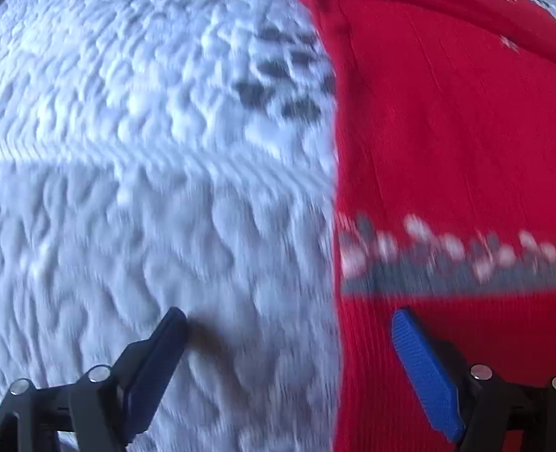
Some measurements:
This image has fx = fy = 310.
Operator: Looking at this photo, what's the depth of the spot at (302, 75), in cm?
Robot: The z-distance from the camera to the spot at (302, 75) is 17.8cm.
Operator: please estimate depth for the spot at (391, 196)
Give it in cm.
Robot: In this image, the depth of the spot at (391, 196) is roughly 14.8cm.
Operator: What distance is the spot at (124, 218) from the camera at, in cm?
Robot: The camera is separated from the spot at (124, 218) by 14.1cm.
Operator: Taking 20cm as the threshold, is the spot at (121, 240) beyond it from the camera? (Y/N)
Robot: N.
